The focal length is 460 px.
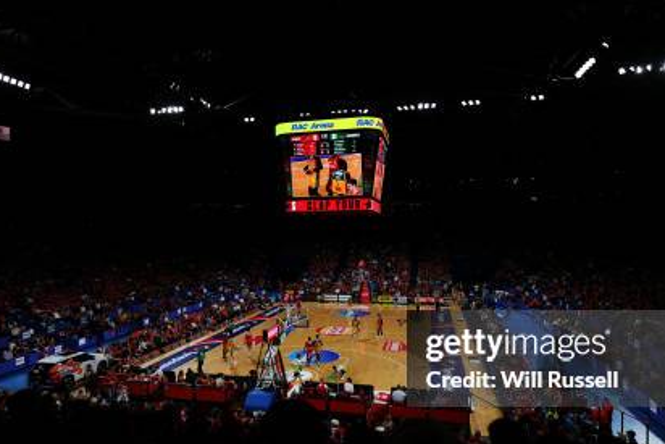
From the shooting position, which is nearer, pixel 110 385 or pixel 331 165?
pixel 110 385

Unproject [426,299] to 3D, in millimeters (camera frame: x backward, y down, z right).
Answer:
(-35630, 6027, 7254)

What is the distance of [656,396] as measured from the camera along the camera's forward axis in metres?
13.0

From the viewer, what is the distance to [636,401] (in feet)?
44.3

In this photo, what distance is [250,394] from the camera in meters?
13.3

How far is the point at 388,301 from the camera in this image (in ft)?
120

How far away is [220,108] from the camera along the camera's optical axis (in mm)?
21268

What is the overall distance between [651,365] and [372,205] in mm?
10578

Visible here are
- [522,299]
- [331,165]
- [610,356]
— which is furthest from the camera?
[522,299]

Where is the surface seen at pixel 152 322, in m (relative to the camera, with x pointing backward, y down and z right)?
(-25.25, 5.63, -10.18)

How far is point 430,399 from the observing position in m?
13.2

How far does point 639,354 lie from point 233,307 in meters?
22.3

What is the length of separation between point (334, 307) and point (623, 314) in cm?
2030

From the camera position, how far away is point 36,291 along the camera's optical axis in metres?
25.7

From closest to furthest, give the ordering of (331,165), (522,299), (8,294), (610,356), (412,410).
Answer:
(412,410) → (610,356) → (331,165) → (8,294) → (522,299)

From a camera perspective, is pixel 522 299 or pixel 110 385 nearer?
pixel 110 385

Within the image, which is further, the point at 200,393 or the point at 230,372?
the point at 230,372

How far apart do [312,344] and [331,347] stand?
290cm

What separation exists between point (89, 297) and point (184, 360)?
10.3 metres

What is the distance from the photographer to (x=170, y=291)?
31.2 m

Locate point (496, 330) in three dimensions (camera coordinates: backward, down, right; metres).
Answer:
(-23.70, 5.59, 8.40)

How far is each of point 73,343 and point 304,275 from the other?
2501cm

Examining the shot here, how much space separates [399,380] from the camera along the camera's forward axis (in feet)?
58.0
